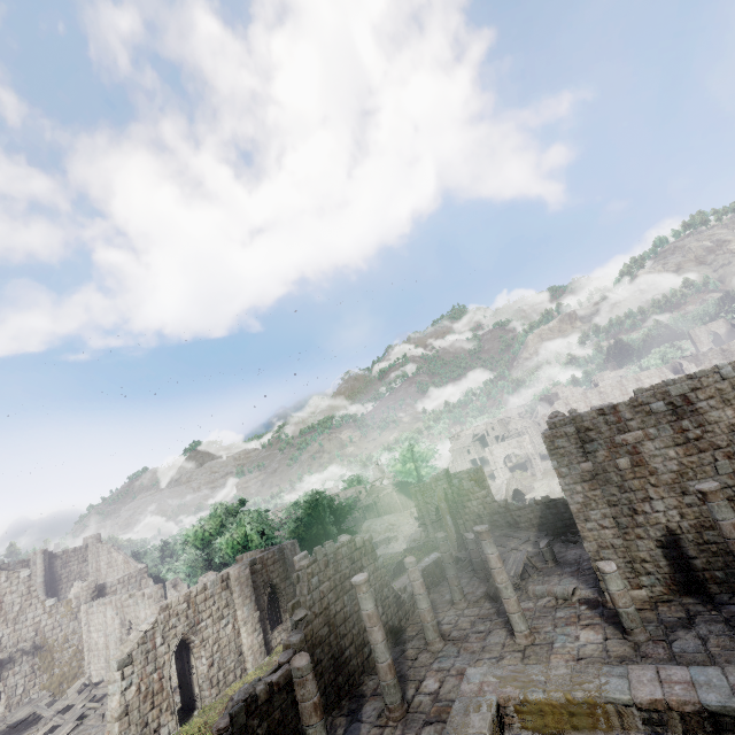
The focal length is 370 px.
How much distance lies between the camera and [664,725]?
8.52 meters

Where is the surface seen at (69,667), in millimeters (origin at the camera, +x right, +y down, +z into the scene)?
(-24607, 24797, 30344)

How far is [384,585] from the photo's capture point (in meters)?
17.2

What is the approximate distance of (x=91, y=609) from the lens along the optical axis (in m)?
32.0

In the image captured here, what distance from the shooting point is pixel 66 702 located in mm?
24953

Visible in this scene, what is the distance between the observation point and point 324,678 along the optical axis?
12703 millimetres

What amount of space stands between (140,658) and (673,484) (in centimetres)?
2515

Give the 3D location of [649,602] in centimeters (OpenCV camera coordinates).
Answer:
(1004, 836, 1309)

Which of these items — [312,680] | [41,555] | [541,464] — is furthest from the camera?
[541,464]

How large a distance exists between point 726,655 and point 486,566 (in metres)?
13.1

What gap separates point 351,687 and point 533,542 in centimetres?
1403

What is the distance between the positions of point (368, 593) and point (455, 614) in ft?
23.6

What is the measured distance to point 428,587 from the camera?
20.2 metres

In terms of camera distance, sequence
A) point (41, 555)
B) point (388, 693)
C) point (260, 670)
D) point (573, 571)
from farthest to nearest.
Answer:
1. point (41, 555)
2. point (260, 670)
3. point (573, 571)
4. point (388, 693)

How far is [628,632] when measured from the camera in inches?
448

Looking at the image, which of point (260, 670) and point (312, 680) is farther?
point (260, 670)

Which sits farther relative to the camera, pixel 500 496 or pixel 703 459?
pixel 500 496

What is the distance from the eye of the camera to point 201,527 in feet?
149

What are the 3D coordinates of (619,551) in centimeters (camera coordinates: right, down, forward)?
(941, 688, 1372)

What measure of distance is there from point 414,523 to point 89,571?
46.4m

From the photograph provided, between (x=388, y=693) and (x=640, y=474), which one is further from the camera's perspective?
(x=640, y=474)

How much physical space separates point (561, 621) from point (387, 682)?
682 cm

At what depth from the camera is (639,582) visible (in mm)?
13383
